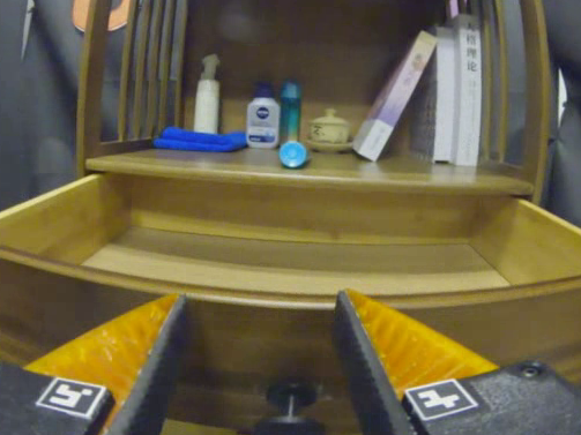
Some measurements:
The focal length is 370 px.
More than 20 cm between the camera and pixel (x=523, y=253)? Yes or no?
Yes
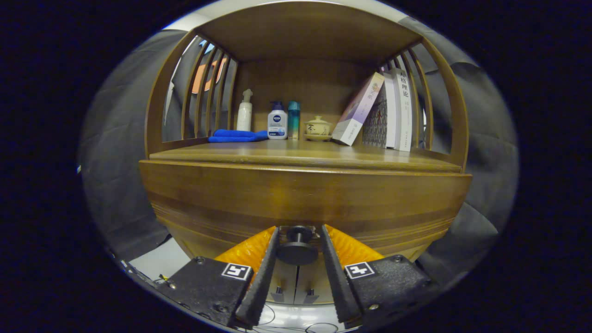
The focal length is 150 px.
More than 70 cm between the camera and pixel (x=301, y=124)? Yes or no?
No
